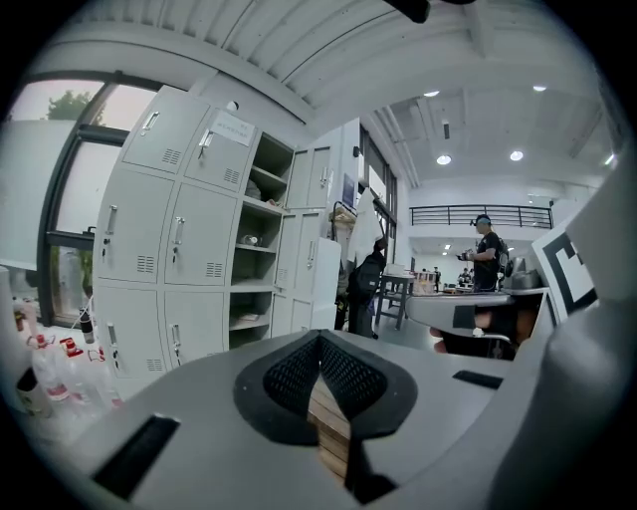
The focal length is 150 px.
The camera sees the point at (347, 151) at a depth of 2.11 meters.
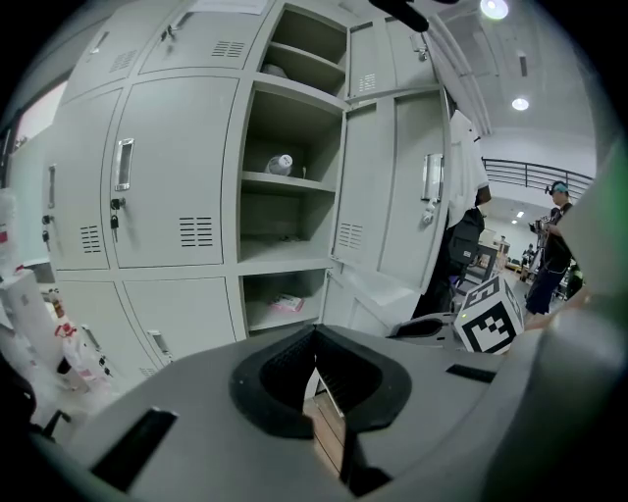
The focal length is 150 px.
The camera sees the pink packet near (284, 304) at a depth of 0.56 meters.
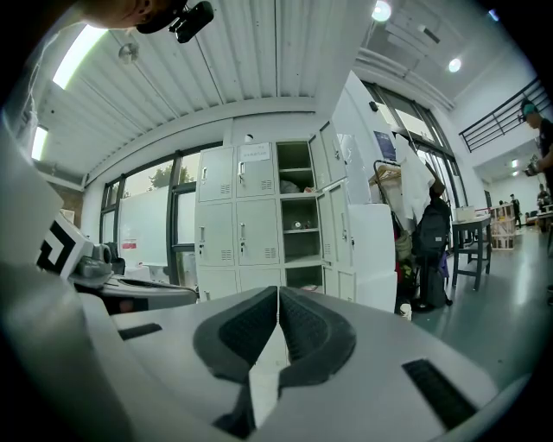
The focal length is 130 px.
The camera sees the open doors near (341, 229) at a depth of 0.63 meters.
